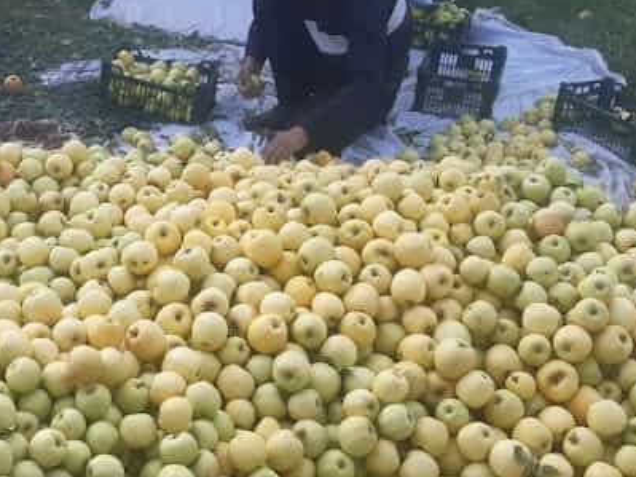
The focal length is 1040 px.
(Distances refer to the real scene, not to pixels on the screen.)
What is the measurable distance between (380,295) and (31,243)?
1.32 meters

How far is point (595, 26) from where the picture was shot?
31.0 ft

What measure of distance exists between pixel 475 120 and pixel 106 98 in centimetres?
257

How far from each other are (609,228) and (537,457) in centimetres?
110

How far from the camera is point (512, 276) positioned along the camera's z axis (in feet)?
11.6

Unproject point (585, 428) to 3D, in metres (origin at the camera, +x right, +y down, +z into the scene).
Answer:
(0.82, 0.58, 3.30)

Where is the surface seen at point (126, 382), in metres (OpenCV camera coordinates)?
(-0.57, 0.42, 3.04)

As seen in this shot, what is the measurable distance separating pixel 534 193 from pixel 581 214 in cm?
19

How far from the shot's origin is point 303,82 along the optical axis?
6.82m

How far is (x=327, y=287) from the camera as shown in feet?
11.5

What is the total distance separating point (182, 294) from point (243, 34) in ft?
18.5

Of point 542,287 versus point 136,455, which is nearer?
point 136,455

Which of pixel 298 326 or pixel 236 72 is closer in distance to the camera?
pixel 298 326

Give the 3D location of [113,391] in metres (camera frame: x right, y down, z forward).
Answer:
(-0.60, 0.45, 3.05)

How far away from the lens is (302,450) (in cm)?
307

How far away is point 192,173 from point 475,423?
1.68 m

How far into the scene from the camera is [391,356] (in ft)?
11.4

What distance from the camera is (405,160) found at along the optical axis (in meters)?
4.78

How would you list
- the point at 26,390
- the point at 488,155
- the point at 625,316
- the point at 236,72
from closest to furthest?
the point at 26,390
the point at 625,316
the point at 488,155
the point at 236,72

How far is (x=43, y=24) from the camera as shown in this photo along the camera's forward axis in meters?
8.65

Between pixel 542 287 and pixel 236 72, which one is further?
pixel 236 72

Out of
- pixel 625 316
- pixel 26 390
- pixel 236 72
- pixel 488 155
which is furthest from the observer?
pixel 236 72

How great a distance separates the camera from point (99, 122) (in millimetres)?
6926
